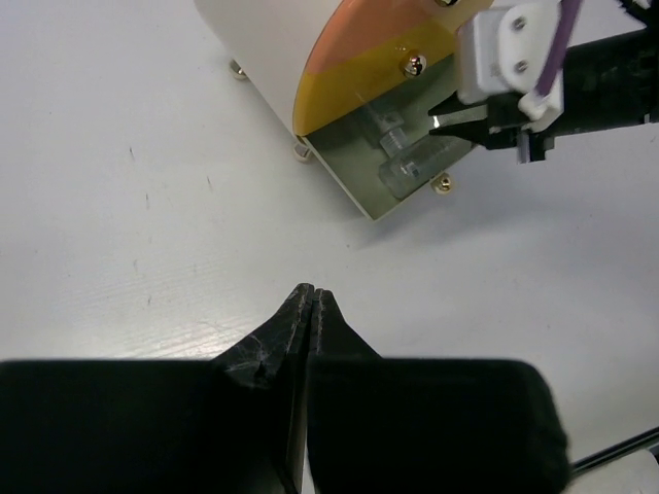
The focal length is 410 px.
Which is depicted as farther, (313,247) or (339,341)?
(313,247)

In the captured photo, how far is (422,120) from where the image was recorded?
16.29 inches

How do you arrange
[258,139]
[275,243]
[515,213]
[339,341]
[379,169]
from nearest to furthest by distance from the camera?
[339,341], [379,169], [275,243], [258,139], [515,213]

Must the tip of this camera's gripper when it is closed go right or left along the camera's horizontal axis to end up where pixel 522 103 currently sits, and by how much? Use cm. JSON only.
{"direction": "right", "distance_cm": 10.3}

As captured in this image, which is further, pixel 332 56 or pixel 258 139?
pixel 258 139

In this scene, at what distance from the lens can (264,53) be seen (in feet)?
1.040

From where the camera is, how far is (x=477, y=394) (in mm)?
32

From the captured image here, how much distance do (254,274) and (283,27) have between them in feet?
0.741

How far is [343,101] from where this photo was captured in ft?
1.105

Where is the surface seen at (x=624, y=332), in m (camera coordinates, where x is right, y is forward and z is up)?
(0.346, 0.470, -0.096)

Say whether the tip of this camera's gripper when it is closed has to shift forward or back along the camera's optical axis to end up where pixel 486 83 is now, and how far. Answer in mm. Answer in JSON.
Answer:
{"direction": "forward", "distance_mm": 51}

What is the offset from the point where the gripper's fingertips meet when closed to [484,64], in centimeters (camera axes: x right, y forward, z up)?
(8.3, 5.1, 11.0)

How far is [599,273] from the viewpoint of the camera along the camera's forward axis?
0.485 metres

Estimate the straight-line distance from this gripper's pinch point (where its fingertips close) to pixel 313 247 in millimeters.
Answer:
280

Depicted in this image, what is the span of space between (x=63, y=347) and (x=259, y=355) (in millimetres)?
363

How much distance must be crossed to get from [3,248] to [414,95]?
425mm

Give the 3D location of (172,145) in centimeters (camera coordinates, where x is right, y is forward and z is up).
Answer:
(-16.8, 43.1, 11.3)

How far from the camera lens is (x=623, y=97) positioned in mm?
233

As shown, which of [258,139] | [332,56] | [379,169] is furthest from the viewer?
[258,139]

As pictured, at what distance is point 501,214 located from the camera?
1.583 ft

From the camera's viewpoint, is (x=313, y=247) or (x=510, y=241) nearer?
(x=313, y=247)

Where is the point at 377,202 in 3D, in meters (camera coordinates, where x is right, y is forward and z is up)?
(0.043, 0.363, 0.044)

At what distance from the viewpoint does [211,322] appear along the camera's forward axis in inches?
15.33

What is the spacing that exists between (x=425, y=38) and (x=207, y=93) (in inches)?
9.86

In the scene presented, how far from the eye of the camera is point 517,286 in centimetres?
46.0

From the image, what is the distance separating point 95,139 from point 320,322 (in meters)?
0.418

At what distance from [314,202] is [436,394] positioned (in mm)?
416
